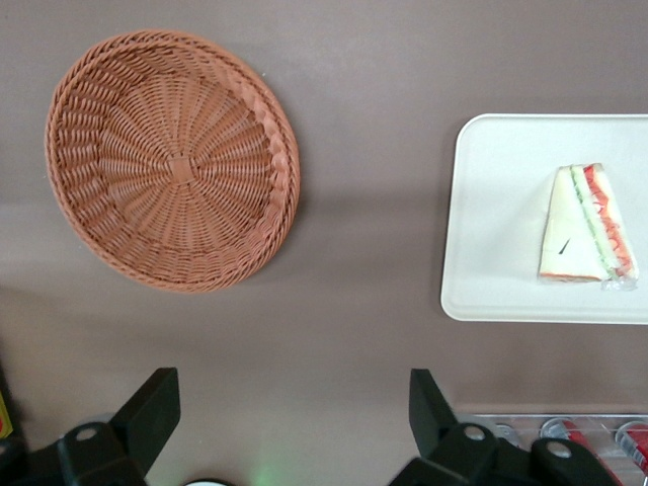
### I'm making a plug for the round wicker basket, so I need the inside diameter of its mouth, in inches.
10.8

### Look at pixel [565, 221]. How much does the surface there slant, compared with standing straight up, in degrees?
6

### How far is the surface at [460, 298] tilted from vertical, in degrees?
89

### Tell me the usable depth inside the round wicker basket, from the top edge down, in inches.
1.8

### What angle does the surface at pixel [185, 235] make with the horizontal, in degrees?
7

